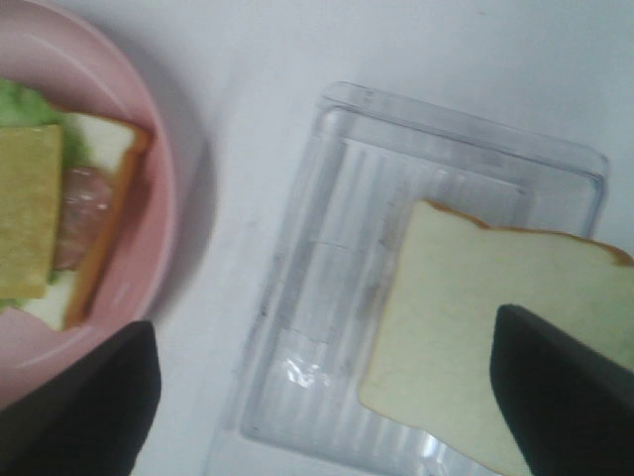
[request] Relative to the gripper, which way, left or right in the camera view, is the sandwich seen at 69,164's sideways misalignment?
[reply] left
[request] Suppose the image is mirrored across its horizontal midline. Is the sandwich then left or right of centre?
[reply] left
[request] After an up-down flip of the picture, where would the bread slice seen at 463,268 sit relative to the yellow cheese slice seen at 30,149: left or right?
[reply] right
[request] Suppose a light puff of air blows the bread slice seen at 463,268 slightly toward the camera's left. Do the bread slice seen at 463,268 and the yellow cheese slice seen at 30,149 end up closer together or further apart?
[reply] closer together
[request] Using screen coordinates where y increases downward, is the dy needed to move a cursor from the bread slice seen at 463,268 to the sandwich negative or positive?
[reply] negative
